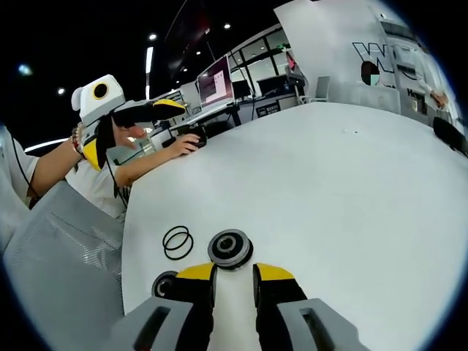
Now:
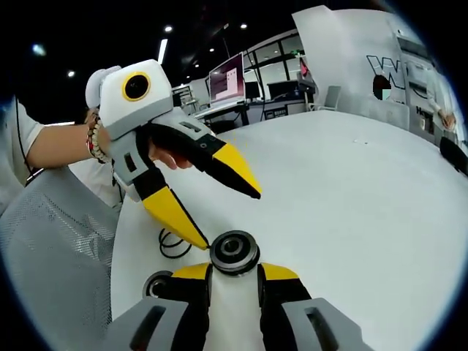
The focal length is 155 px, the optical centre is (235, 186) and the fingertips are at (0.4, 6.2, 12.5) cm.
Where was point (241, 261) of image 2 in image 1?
[235, 256]
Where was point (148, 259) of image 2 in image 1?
[154, 262]
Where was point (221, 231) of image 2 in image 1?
[217, 231]
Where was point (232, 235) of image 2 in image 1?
[226, 233]
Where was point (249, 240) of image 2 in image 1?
[242, 237]
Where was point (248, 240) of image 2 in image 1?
[241, 237]
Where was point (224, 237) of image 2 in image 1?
[220, 236]
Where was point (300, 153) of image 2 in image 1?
[290, 149]
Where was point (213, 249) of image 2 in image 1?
[210, 248]
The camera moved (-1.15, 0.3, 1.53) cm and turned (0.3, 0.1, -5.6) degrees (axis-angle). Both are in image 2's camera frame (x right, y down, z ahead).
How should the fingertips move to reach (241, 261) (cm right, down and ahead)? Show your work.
Match in image 1: (235, 256)
Lens distortion: too large to triangulate
Estimated depth ~ 11.5 cm
Right of the camera ~ 0.5 cm
Down from the camera ~ 6.1 cm
Offset = (right, down, depth) - fingertips = (0.5, 6.1, 11.5) - (0.4, 6.2, 12.5) = (0.1, -0.1, -1.0) cm
If I closed now, would that point be between the fingertips? yes
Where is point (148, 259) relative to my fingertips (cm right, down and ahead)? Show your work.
Match in image 1: (154, 262)
Lens distortion: too large to triangulate
Estimated depth ~ 14.8 cm
Right of the camera ~ -10.4 cm
Down from the camera ~ 8.8 cm
Offset = (right, down, depth) - fingertips = (-10.4, 8.8, 14.8) - (0.4, 6.2, 12.5) = (-10.8, 2.6, 2.3) cm
If I closed now, would that point be between the fingertips? no
